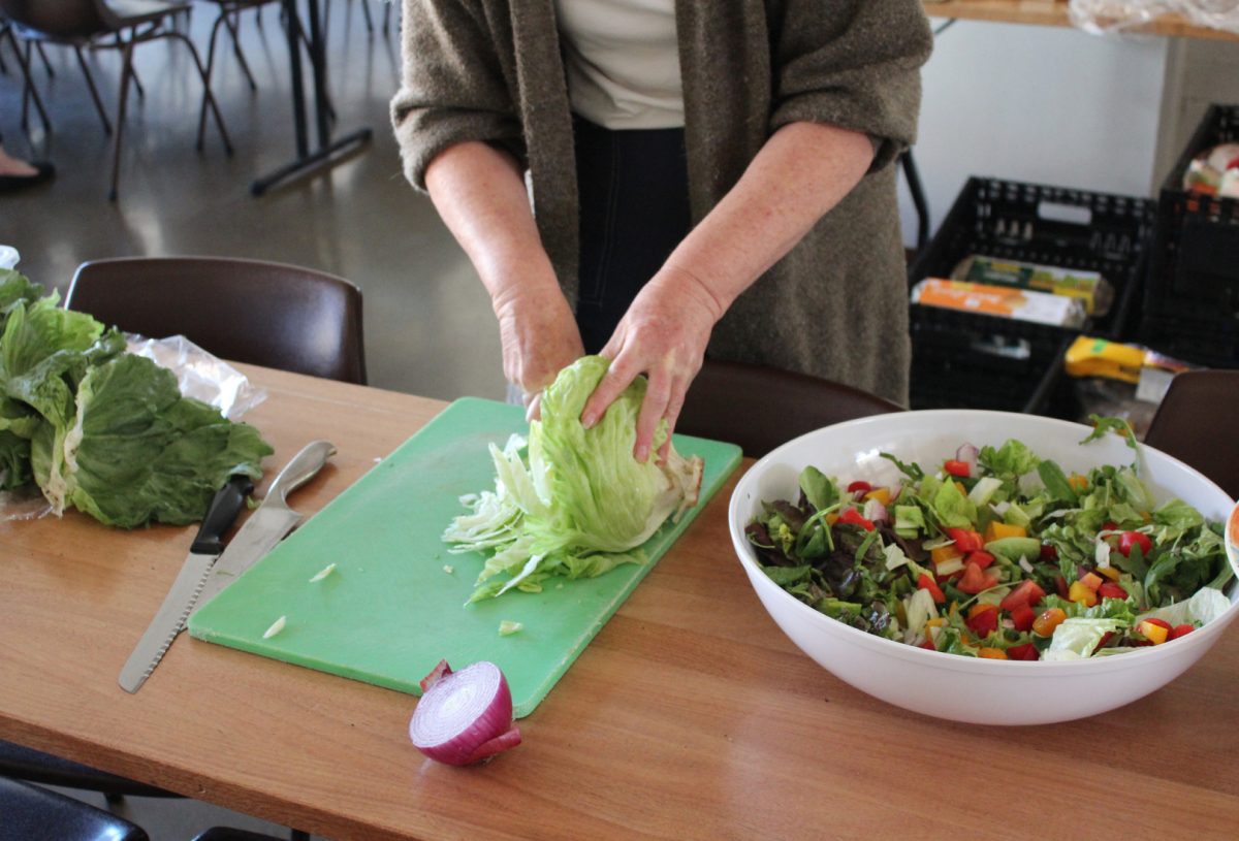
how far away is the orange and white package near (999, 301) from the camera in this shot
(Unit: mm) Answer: 3064 millimetres.
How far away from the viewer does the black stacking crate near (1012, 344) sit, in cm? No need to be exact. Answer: 310 centimetres.
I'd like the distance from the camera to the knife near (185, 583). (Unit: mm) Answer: 1752 millimetres.
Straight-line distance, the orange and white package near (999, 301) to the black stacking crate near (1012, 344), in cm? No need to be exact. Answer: 8 centimetres.
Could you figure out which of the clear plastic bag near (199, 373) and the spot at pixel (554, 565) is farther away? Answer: The clear plastic bag near (199, 373).
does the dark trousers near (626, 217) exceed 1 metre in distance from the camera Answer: Yes.
